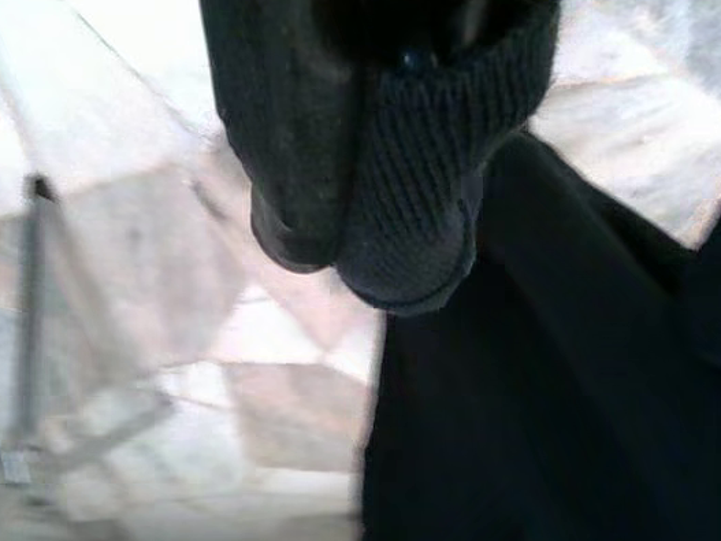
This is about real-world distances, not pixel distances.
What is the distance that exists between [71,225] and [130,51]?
0.252 metres

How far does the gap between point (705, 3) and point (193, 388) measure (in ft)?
2.816

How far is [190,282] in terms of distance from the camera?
2.572 ft

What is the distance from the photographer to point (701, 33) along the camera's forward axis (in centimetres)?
65.3

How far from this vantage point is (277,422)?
36.66 inches

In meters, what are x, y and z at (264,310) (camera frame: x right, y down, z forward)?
(-0.145, 0.060, 0.817)

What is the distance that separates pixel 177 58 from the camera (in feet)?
2.082

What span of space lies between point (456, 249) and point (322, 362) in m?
0.819

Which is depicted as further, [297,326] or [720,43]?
[297,326]

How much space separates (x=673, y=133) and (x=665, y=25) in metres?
0.130

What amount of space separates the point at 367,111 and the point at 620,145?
734mm

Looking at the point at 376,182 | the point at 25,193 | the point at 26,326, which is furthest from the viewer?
the point at 25,193

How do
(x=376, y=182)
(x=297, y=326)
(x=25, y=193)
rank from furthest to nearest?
(x=297, y=326) > (x=25, y=193) > (x=376, y=182)

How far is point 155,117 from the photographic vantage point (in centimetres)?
66.4

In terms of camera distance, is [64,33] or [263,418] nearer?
[64,33]

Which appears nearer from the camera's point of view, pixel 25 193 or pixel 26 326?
pixel 26 326

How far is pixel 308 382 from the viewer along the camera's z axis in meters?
0.892

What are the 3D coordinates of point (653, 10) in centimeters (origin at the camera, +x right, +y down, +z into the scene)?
(32.7, -29.1, 63.9)

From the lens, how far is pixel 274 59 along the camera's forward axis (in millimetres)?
64

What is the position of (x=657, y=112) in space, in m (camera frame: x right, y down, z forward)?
(0.361, -0.192, 0.691)

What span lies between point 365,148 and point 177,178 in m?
0.694

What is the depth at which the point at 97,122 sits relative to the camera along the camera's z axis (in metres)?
0.663

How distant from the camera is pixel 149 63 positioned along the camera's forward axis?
635mm
